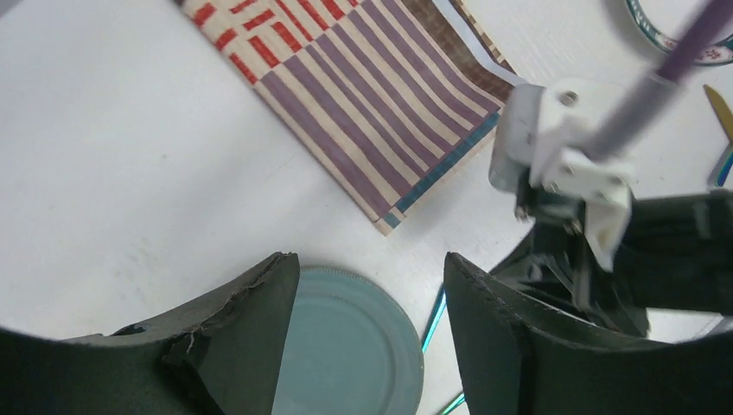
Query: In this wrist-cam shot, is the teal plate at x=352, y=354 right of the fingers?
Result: No.
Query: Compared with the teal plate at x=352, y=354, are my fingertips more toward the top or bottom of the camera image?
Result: Top.
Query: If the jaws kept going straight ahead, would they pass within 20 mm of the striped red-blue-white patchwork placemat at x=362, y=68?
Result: No.
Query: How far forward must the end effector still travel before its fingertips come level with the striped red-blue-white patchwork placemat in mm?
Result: 257 mm.
